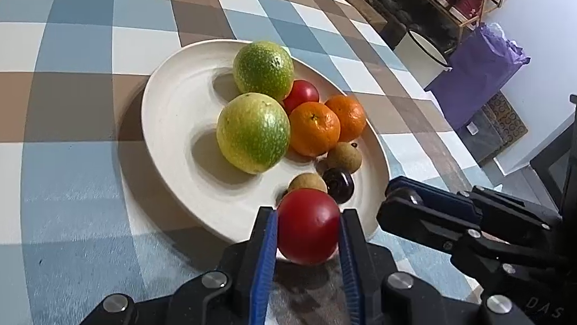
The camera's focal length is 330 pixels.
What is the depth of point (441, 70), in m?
1.574
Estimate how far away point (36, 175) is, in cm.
16.2
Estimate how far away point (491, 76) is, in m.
1.493
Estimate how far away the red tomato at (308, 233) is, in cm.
15.0
